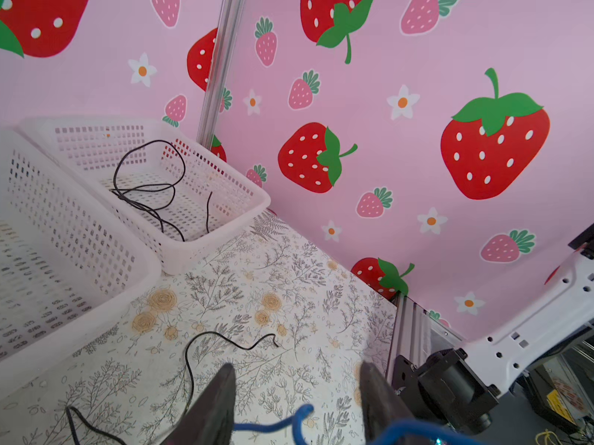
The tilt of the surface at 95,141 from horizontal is 77°.
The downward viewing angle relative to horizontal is 30°.
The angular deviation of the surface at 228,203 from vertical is 13°.
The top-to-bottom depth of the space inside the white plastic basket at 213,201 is 0.099 metres.
